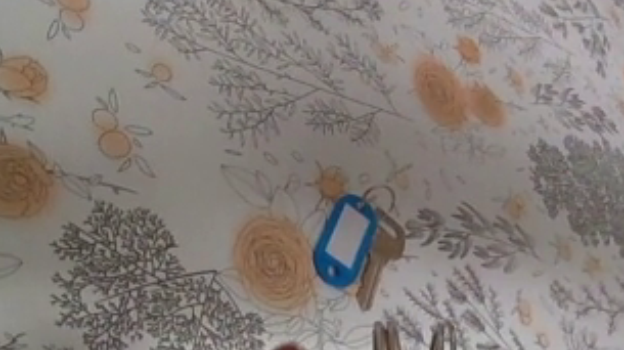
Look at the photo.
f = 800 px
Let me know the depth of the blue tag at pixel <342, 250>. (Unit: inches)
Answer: 13.6 inches.
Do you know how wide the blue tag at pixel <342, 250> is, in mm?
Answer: 24 millimetres.
